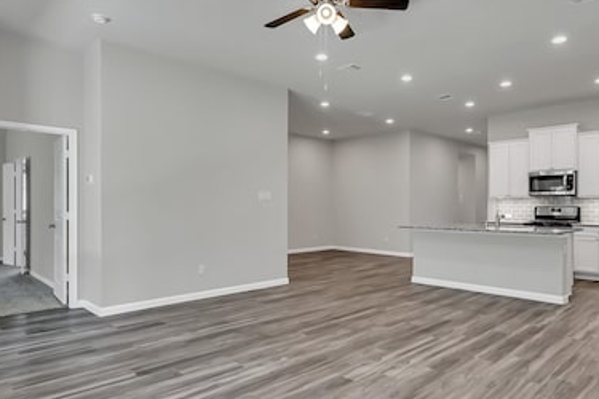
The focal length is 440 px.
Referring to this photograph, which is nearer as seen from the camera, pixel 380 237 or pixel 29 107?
pixel 29 107

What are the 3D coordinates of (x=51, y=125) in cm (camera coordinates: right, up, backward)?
(-287, 86, -534)

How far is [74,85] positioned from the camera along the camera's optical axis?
5493mm

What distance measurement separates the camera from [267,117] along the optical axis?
6.54m

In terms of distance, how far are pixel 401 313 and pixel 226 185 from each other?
284cm

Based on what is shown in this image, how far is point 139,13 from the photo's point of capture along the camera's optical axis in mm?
4266

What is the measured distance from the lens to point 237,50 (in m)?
5.16

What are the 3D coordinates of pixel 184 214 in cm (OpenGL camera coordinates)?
(-143, -19, -567)

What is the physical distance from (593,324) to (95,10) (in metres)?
5.84

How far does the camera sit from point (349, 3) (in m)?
3.31

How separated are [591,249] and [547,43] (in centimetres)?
387

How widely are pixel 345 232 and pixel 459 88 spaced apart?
5622mm

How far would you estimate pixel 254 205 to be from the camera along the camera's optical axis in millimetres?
6395

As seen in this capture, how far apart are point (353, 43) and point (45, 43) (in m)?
3.54

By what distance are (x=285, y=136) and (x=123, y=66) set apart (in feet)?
8.05

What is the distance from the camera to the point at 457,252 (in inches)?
247

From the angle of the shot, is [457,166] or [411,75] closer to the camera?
[411,75]

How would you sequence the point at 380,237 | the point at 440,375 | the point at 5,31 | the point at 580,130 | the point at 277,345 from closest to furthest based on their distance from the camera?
1. the point at 440,375
2. the point at 277,345
3. the point at 5,31
4. the point at 580,130
5. the point at 380,237

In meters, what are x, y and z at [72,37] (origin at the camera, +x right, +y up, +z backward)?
(-2.48, 1.78, -5.04)

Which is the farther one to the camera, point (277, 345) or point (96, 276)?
point (96, 276)

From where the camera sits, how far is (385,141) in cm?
1064

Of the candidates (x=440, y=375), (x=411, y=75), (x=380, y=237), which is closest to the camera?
(x=440, y=375)

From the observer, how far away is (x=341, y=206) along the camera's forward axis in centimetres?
1158
